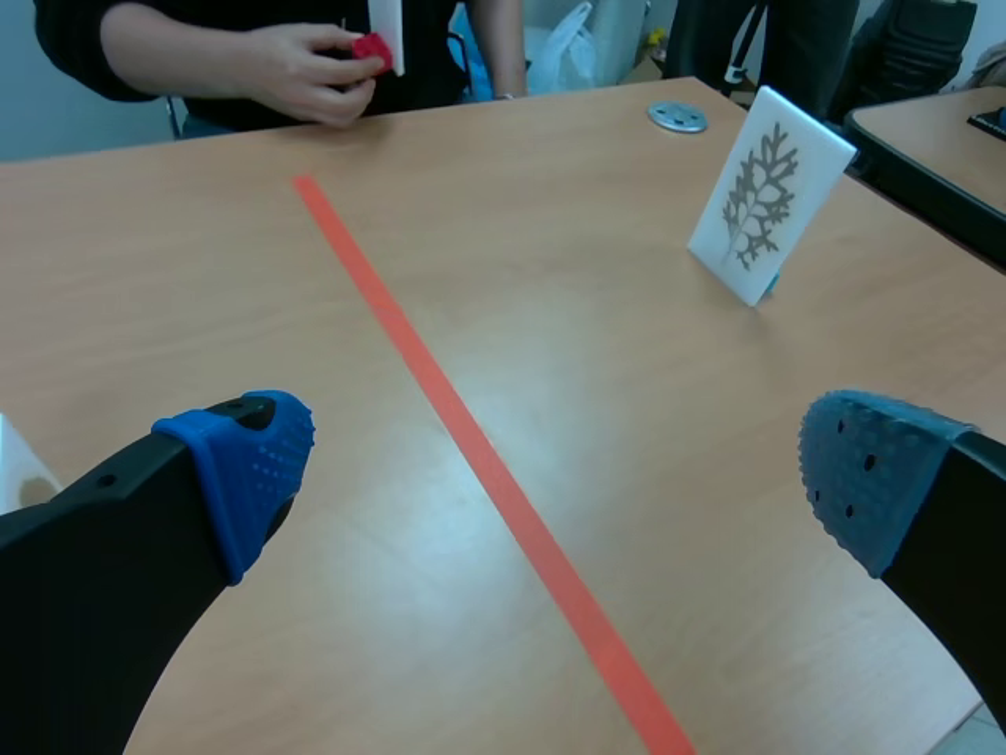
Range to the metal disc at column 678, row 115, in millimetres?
About 728 millimetres.
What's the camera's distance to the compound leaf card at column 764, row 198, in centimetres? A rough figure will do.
About 48 centimetres.
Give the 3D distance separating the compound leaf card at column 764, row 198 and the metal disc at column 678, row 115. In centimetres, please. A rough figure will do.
About 31 centimetres.
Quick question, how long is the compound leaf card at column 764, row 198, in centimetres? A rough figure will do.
About 15 centimetres.
